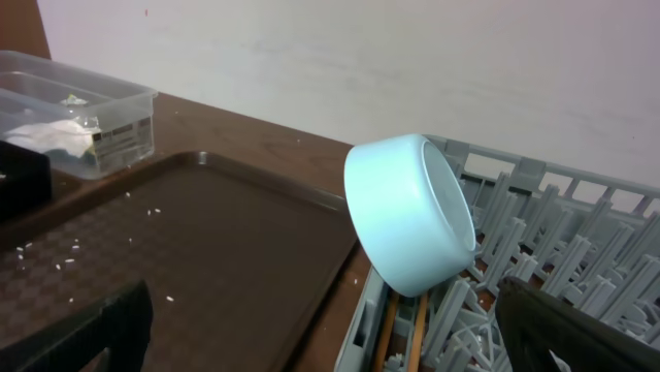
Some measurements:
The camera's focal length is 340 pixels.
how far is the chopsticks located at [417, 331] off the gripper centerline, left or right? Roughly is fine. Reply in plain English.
Lining my fingers up with the chopsticks located at [417, 331] takes a sideways move of 69 millimeters right.
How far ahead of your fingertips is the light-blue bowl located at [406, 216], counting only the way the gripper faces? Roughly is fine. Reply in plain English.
Counting only the direction the gripper points, the light-blue bowl located at [406, 216] is ahead of the jaw tips by 101 millimeters.
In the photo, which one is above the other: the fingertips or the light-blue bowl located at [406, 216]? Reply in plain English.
The light-blue bowl located at [406, 216] appears above the fingertips in the photo.
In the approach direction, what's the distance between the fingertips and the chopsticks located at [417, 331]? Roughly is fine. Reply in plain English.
The along-axis distance from the fingertips to the chopsticks located at [417, 331] works out to 114 millimeters.
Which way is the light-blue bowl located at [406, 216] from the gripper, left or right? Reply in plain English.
In this image, the light-blue bowl located at [406, 216] sits on the gripper's right.
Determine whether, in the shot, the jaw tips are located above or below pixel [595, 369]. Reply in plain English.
The jaw tips appear above pixel [595, 369] in the shot.
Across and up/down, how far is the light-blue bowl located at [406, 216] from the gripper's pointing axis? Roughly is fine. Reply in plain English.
To center the light-blue bowl located at [406, 216] on the tool axis, the gripper moves 47 millimeters right and 28 millimeters down.
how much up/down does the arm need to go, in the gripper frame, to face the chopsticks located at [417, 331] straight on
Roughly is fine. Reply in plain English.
The gripper-frame vertical offset from the gripper line to the chopsticks located at [417, 331] comes out to 137 millimeters down.
